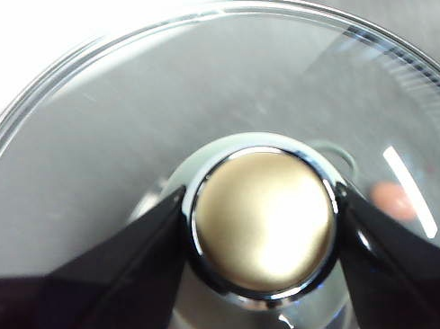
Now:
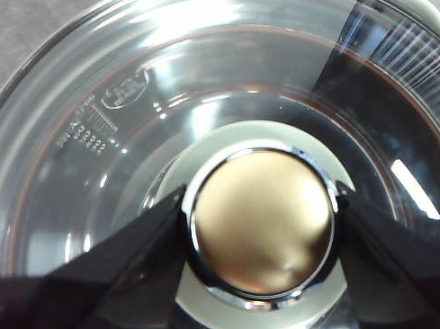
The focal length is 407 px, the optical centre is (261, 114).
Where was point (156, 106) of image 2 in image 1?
hidden
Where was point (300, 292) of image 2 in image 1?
moved
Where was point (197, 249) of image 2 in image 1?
moved
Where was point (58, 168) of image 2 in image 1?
hidden
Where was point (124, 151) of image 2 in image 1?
hidden
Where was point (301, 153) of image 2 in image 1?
moved
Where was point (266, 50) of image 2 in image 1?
hidden
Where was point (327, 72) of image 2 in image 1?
hidden
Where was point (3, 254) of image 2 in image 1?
hidden
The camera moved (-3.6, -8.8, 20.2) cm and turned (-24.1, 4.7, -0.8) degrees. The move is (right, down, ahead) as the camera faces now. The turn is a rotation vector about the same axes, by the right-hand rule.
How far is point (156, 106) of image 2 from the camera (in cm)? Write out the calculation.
Same point in image 1: hidden, so can't triangulate
Depth ≈ 21.1 cm
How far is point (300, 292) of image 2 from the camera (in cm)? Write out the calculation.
Same point in image 1: it moved, so can't triangulate
Depth ≈ 11.2 cm
